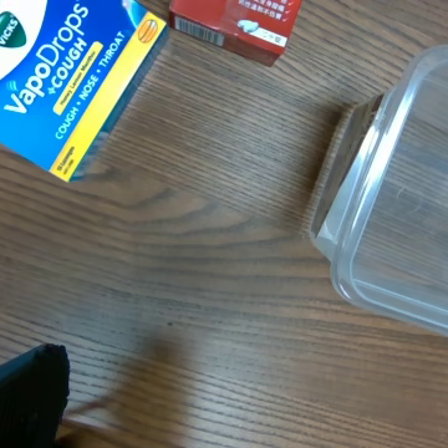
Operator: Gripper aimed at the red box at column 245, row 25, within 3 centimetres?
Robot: No.
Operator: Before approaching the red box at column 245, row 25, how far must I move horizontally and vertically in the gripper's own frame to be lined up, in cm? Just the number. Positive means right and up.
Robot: -0.8, 7.4
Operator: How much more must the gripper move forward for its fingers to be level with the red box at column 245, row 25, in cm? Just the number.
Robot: 19.6
